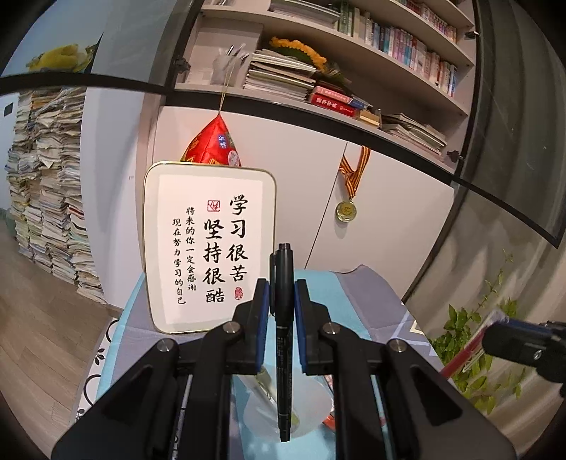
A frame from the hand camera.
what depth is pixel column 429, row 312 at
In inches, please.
roughly 31.0 inches
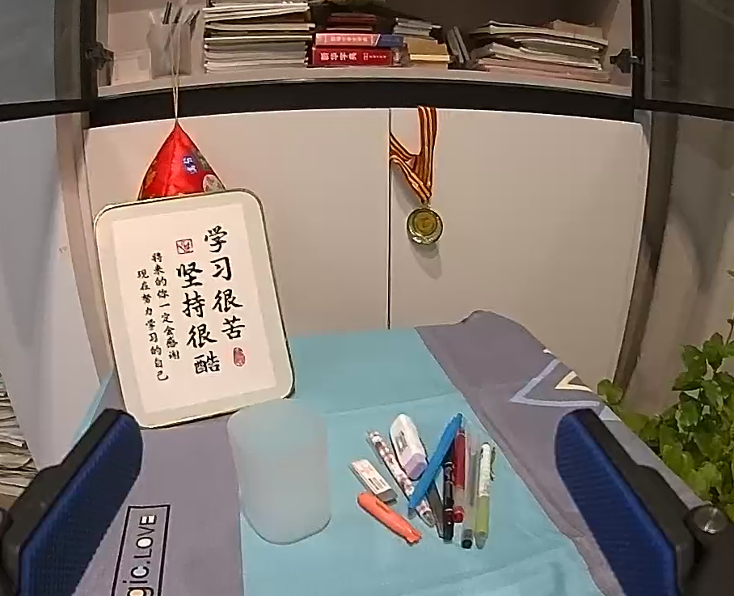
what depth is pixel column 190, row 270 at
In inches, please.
roughly 20.0 inches
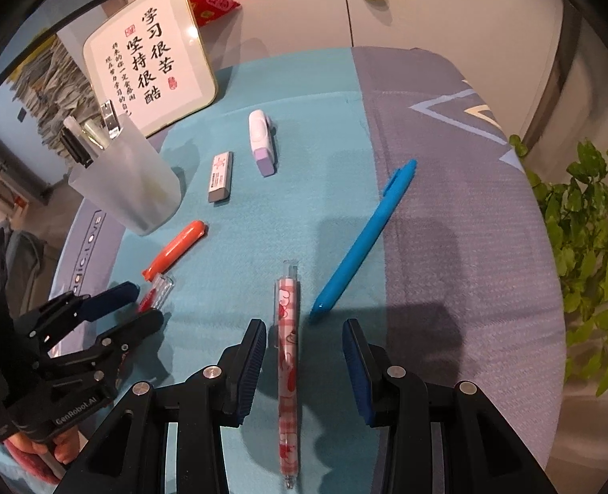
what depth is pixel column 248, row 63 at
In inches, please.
roughly 13.3 inches
